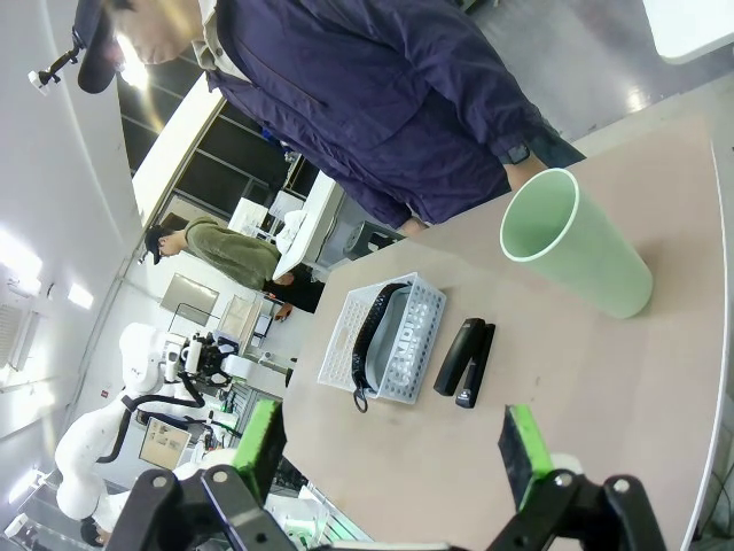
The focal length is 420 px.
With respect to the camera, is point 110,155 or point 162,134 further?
point 162,134

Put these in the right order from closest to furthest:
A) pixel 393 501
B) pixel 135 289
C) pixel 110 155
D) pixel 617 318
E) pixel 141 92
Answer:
pixel 617 318
pixel 393 501
pixel 110 155
pixel 141 92
pixel 135 289

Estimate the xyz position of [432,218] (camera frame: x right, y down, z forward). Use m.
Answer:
(0.137, -0.139, 0.864)

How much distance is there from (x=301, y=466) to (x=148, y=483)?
0.934 meters

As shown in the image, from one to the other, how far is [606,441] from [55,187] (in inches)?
135.85

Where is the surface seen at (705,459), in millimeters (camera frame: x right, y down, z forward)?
(270, 140, 230)

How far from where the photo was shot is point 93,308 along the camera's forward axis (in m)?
4.612

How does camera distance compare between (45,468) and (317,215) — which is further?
(45,468)

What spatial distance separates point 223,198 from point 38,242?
393.8cm

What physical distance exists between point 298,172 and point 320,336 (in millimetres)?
5231

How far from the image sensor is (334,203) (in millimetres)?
2052

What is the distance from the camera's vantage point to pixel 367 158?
0.748 meters

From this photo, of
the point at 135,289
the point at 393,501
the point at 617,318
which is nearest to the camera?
the point at 617,318

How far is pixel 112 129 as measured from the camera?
3138 mm

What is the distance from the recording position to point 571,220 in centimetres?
28.3

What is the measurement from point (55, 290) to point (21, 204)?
4.528 ft

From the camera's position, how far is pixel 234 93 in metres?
0.755

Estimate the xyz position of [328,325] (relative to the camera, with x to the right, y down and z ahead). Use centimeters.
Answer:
(-11.3, 11.6, 117.2)

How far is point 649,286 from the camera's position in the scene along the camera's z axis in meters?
0.342

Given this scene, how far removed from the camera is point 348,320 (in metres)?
0.898

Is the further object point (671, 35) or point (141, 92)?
point (141, 92)

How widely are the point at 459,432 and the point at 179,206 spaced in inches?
256.74

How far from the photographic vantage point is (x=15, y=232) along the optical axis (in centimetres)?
204.1
